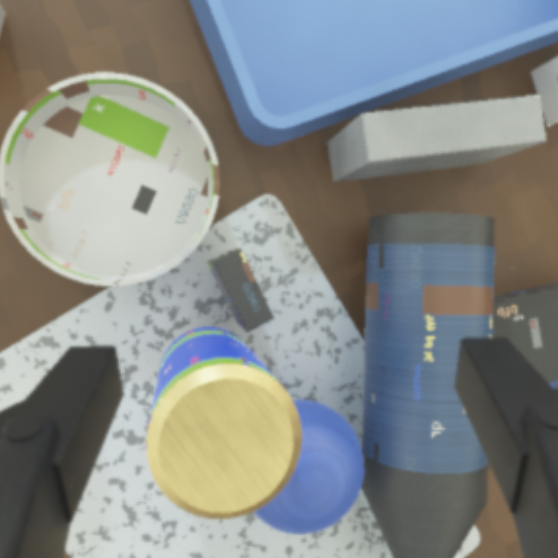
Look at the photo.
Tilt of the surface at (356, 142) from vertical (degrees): 1
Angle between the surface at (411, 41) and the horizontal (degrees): 0
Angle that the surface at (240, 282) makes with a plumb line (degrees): 90
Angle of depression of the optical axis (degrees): 80
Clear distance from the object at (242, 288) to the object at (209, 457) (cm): 0.6
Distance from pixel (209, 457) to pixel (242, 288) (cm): 9.8
